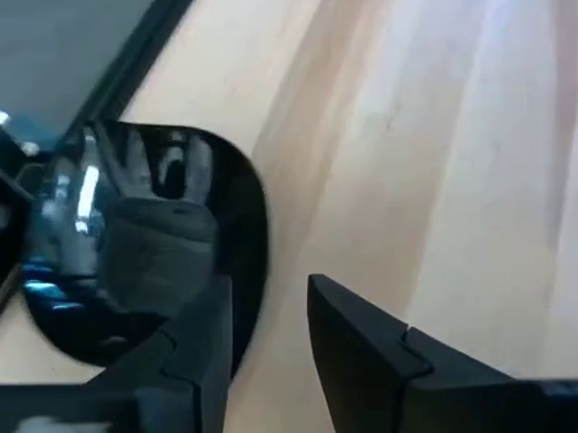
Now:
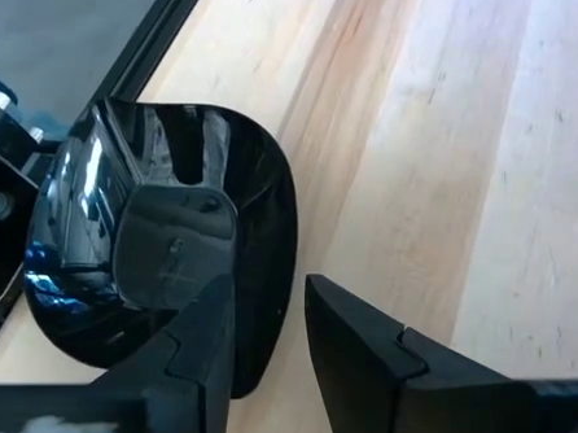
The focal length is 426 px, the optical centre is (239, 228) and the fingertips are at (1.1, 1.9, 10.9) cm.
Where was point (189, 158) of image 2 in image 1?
[173, 176]
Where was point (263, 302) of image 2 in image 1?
[241, 304]
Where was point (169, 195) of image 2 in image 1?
[153, 207]
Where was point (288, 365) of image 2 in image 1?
[263, 360]
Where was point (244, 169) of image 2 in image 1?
[223, 189]
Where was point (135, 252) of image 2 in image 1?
[121, 258]
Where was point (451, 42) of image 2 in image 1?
[408, 76]
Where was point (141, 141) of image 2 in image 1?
[127, 158]
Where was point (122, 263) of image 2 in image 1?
[109, 269]
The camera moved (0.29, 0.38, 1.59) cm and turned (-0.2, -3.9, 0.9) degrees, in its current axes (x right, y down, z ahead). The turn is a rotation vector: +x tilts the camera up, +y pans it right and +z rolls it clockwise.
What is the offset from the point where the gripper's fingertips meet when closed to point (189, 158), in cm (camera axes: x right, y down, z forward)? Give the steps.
Match in image 1: (173, 176)
Lens distortion: small
With the camera's turn undone = (173, 176) rotated by (0.2, 3.9, -0.9) degrees = (202, 176)
Disparity in y = 176 - 158 = 18 px
Pixels from centre = 176 - 228 = -52 px
Depth = (focal length * move down - pixels from centre * move ahead) / disparity = (426 * 0.38 - (-52) * 1.59) / 18 = (161.88 - (-82.68)) / 18 = 244.56 / 18 = 13.6 cm
Right of the camera = (x - centre x) * depth / focal length = (189 - 239) * 13.6 / 426 = -1.6 cm
Down from the camera = (y - centre y) * depth / focal length = (158 - 228) * 13.6 / 426 = -2.2 cm
Offset = (right, down, depth) - fingertips = (-1.6, -2.2, 13.6) - (1.1, 1.9, 10.9) = (-2.7, -4.1, 2.7) cm
Would closing now pinch that exact spot? no
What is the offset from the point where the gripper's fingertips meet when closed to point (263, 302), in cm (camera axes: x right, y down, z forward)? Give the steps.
Match in image 1: (241, 304)
Lens distortion: small
With the camera's turn undone = (241, 304) rotated by (0.2, 3.9, -0.9) degrees = (271, 302)
Disparity in x = 271 - 263 = 8 px, too small to triangulate
Depth: about 11.8 cm
Right of the camera = (x - centre x) * depth / focal length = (263 - 239) * 11.8 / 426 = 0.7 cm
Down from the camera = (y - centre y) * depth / focal length = (302 - 228) * 11.8 / 426 = 2.0 cm
Offset = (right, down, depth) - fingertips = (0.7, 2.0, 11.8) - (1.1, 1.9, 10.9) = (-0.4, 0.1, 0.9) cm
Would closing now pinch that exact spot? maybe
